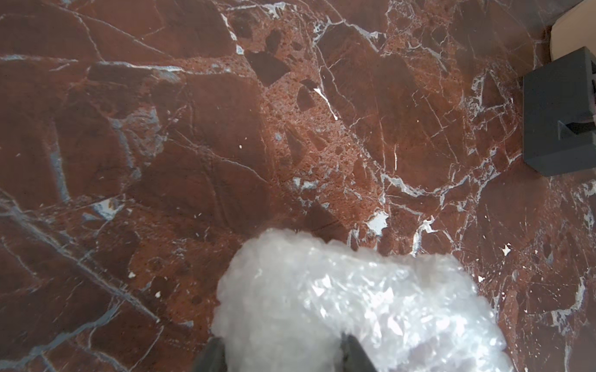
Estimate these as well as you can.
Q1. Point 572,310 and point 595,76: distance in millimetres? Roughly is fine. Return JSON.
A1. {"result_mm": 230}

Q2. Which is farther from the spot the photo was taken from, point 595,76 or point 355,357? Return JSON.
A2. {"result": "point 595,76"}

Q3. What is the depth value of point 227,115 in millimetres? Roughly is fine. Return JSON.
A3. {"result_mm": 177}

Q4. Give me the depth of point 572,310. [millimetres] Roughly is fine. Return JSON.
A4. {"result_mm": 323}

